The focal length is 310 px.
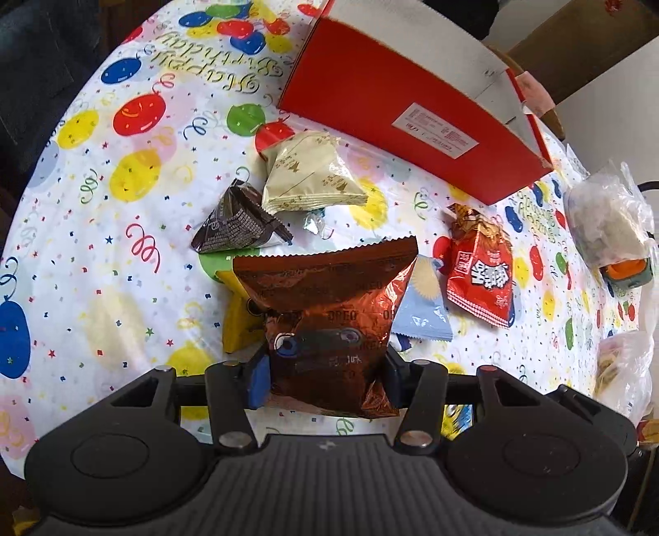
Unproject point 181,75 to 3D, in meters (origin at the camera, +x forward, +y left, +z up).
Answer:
(0.223, 0.136, 0.188)

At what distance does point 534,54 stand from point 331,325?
2.638 meters

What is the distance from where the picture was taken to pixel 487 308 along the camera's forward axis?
0.897 ft

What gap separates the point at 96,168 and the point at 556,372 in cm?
57.2

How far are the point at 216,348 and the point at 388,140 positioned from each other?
23.7 centimetres

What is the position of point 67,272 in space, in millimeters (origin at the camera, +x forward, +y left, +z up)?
(153, 173, 2)

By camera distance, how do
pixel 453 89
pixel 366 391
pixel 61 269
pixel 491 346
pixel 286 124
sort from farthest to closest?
pixel 491 346 > pixel 286 124 > pixel 453 89 > pixel 61 269 > pixel 366 391

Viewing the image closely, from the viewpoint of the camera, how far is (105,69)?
7.58 inches

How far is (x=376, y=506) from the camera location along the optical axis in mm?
42

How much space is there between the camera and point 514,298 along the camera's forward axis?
0.322 m

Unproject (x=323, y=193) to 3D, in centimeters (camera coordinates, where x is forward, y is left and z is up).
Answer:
(19.8, 0.2, 5.3)

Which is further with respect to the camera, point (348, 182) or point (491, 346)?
point (491, 346)

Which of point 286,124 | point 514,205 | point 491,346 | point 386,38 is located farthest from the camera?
point 514,205

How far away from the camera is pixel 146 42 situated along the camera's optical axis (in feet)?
0.710

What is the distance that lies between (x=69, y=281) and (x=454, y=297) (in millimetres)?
304

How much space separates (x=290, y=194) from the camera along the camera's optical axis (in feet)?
0.634

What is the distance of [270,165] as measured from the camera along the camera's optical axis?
213 mm

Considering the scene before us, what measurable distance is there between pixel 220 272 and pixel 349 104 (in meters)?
0.178

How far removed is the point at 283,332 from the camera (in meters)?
0.125

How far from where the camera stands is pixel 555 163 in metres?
0.535

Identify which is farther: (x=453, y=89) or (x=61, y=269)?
(x=453, y=89)

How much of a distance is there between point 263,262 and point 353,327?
51 mm

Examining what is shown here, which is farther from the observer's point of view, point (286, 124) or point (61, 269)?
point (286, 124)
